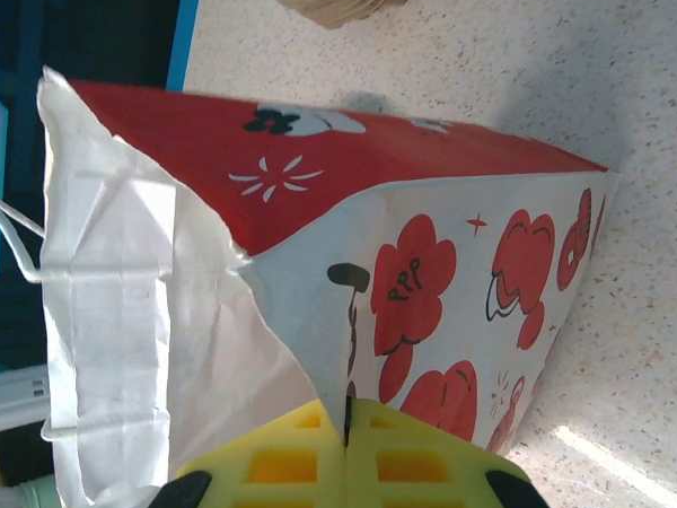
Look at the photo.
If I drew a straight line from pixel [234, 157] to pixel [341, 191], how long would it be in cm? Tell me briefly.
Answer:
As the crow flies, pixel [234, 157] to pixel [341, 191] is 2.8 cm.
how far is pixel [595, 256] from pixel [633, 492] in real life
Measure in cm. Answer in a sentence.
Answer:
Measured point to point, pixel [633, 492] and pixel [595, 256] are 15.0 cm apart.
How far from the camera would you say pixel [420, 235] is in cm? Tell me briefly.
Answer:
Judging by eye, pixel [420, 235] is 11.2 cm from the camera.
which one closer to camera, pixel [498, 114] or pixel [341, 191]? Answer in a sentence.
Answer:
Comparing pixel [498, 114] with pixel [341, 191], the nearer to the camera is pixel [341, 191].
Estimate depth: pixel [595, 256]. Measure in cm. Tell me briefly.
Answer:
In camera coordinates, pixel [595, 256] has a depth of 28.7 cm.
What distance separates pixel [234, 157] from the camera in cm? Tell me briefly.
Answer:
From the lens, pixel [234, 157] is about 10.6 cm away.
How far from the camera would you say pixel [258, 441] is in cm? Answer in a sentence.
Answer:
Seen from the camera, pixel [258, 441] lies at a depth of 7.1 cm.
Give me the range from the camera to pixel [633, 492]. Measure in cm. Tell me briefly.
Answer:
Pixel [633, 492] lies at roughly 27.3 cm from the camera.
